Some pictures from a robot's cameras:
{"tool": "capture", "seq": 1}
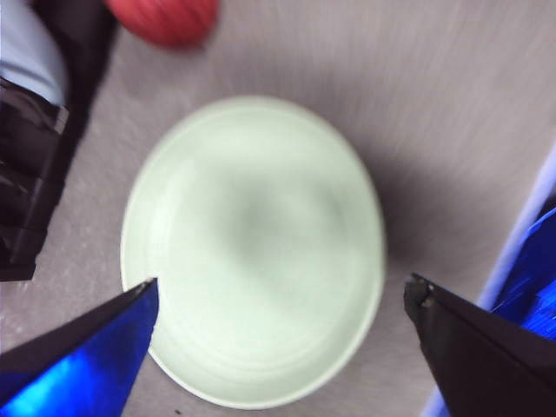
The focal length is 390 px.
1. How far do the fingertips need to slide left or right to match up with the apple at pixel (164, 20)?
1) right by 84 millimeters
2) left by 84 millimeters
2
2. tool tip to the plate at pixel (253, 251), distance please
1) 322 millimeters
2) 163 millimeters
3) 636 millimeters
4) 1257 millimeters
2
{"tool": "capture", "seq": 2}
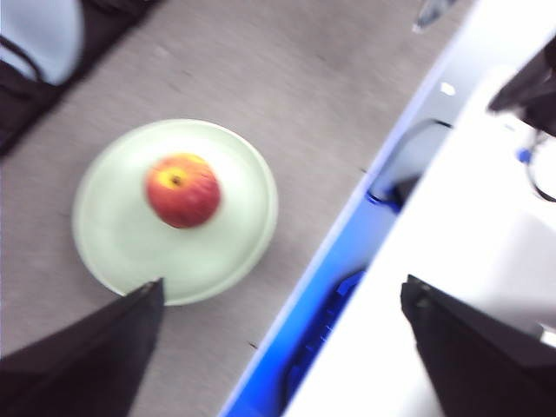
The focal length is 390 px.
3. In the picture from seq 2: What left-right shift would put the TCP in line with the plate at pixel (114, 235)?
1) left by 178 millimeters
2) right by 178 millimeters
1
